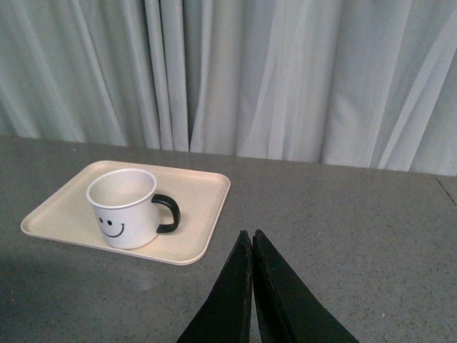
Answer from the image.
Judging by the image, how wide do you think the mug @ (x=121, y=196) is? Tell me briefly.
About 3.3 inches, judging by the image.

